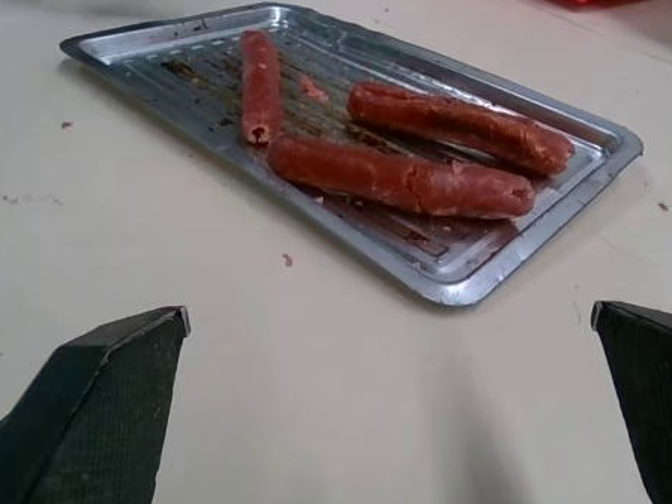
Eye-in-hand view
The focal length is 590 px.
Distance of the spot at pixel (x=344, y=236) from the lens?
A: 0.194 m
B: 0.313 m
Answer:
A
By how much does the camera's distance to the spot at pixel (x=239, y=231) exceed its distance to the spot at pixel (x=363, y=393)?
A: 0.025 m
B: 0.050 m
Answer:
B
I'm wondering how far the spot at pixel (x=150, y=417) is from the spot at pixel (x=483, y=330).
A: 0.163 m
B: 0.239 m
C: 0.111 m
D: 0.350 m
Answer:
C
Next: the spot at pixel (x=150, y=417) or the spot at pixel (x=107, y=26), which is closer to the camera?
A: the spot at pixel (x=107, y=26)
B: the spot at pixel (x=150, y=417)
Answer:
B
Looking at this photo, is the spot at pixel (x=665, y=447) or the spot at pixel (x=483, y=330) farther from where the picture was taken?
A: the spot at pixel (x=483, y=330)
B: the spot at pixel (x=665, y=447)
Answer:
A
